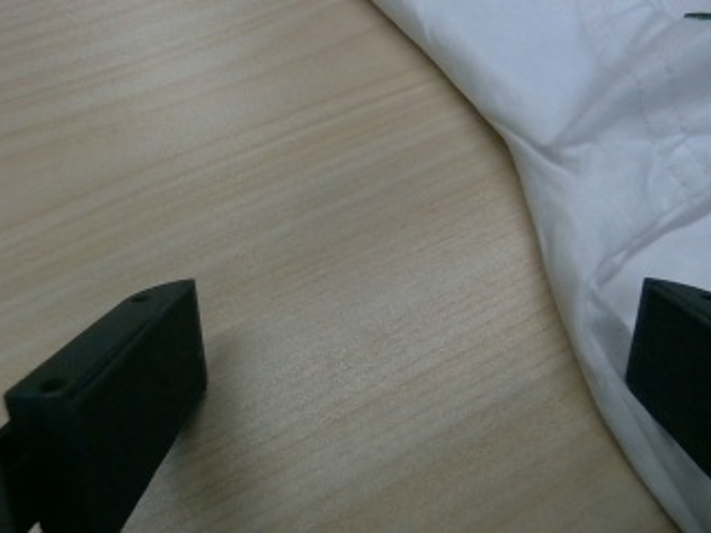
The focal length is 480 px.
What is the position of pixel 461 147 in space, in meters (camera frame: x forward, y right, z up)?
(0.129, 0.029, 0.032)

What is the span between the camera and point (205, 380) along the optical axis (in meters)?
0.099

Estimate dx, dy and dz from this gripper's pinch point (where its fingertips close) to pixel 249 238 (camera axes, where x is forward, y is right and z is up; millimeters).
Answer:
(5, -41, 13)

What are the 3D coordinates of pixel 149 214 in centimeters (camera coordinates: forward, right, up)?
(12.1, -5.1, 1.3)

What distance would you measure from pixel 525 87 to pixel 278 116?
0.224ft

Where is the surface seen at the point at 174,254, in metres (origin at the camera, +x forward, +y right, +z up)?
(0.115, -0.043, 0.003)

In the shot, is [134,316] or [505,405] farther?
[505,405]

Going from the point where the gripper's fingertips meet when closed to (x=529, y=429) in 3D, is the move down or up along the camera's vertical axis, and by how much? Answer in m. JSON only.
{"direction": "down", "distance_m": 0.026}

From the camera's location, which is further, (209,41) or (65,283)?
(209,41)

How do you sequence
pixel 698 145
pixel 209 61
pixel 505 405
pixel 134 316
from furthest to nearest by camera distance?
pixel 209 61 > pixel 698 145 > pixel 505 405 > pixel 134 316

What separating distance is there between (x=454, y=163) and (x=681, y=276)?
5.9cm

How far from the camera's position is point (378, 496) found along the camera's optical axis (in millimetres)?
90

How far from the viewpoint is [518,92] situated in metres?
0.128

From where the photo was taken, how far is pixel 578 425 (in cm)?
9.5

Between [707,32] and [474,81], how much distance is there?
6.3 cm

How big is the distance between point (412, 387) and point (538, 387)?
2.7 cm

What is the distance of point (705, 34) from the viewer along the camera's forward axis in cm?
12.3

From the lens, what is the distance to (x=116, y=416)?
0.064m

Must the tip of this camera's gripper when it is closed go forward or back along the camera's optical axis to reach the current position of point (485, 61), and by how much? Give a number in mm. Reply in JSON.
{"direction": "forward", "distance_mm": 21}

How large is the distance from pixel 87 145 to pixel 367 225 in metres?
0.079

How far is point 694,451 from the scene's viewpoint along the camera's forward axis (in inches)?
2.75

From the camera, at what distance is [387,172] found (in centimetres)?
12.6

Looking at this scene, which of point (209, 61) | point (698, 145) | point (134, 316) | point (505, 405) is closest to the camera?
point (134, 316)

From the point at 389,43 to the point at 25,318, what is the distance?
0.124 metres

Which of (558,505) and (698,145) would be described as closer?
(558,505)

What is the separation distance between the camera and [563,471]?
9.1 centimetres

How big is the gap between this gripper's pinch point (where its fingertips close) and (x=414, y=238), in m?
0.014
